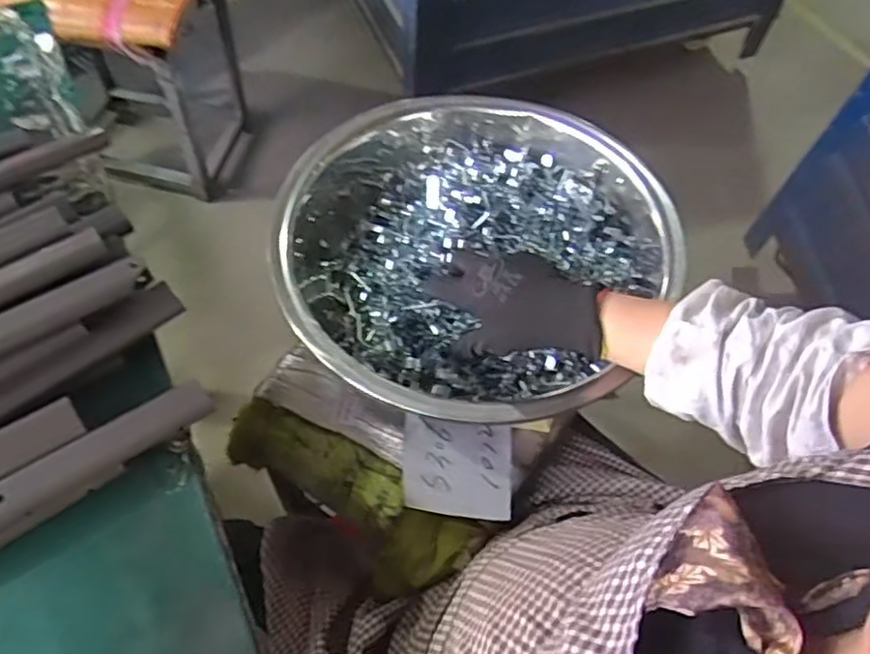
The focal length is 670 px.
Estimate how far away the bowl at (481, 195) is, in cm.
67.7
